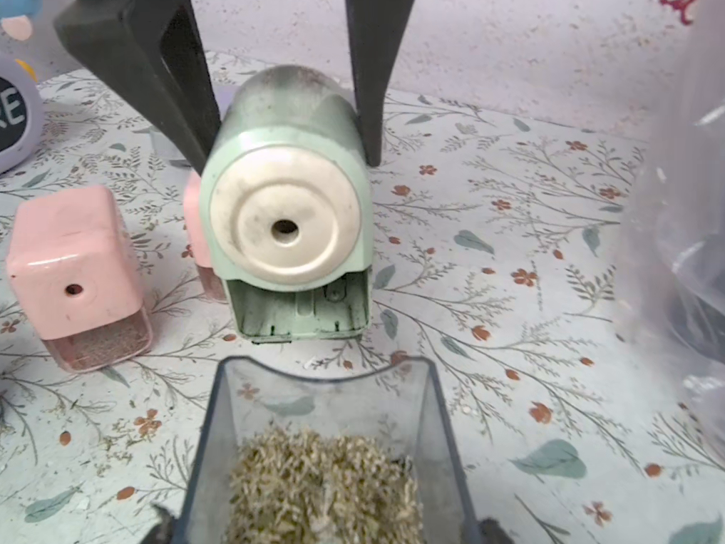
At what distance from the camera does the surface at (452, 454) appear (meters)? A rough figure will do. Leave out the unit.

0.11

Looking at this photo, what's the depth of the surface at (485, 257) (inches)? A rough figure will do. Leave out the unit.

14

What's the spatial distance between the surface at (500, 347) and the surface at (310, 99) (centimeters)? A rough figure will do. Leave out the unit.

19

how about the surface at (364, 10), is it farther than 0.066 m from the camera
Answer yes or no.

yes

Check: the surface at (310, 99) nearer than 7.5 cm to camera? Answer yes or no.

no

